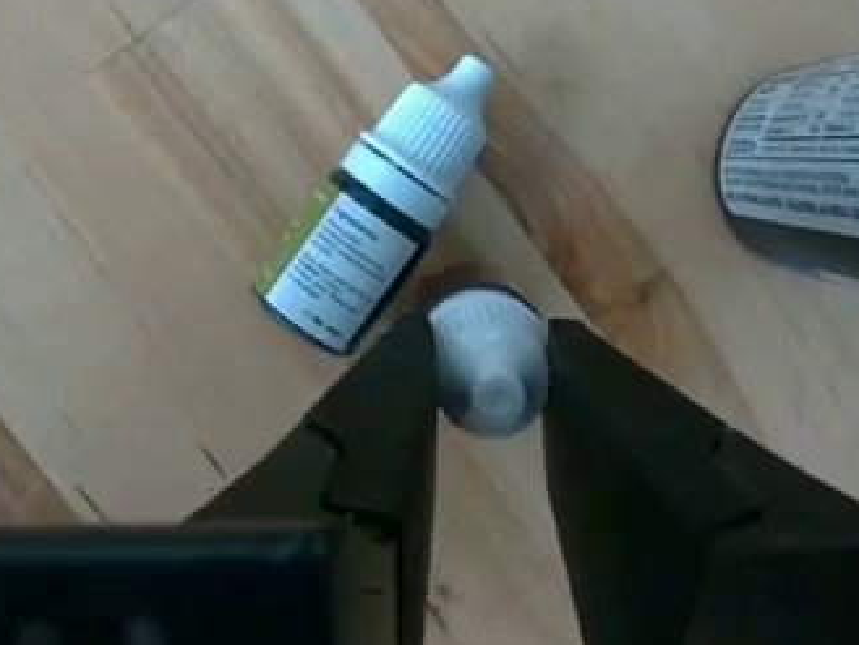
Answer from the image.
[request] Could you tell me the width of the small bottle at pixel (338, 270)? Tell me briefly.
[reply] Best guess: 17 mm.
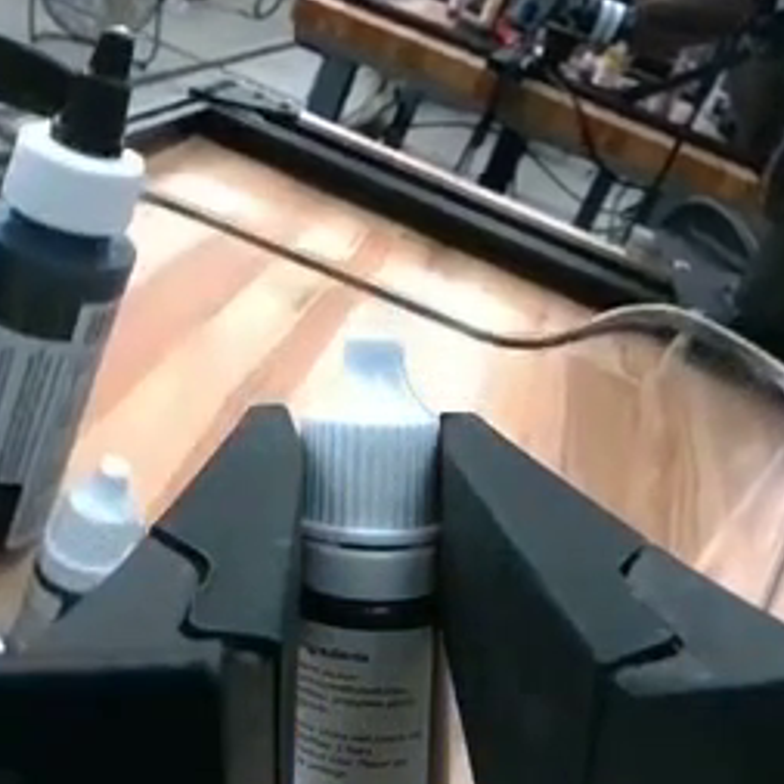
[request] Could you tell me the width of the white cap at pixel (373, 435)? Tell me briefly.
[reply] Best guess: 13 mm.
